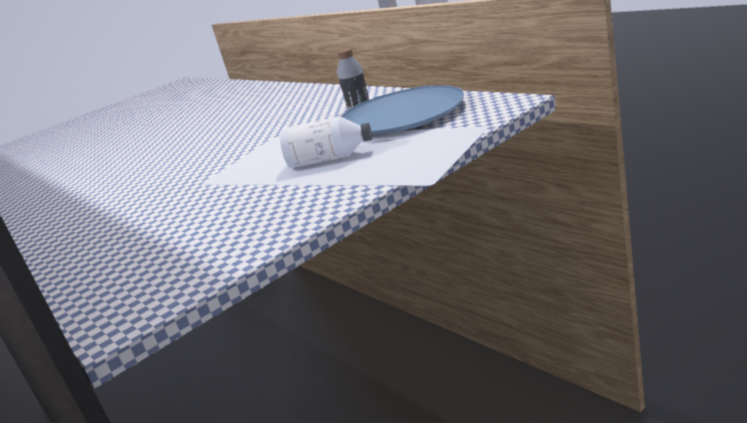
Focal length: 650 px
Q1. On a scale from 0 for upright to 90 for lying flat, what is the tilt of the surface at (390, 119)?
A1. 90°

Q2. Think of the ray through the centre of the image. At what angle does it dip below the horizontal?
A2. 24°

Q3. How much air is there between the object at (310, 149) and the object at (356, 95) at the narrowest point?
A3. 21.8 centimetres

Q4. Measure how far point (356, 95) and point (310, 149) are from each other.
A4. 29.2 centimetres

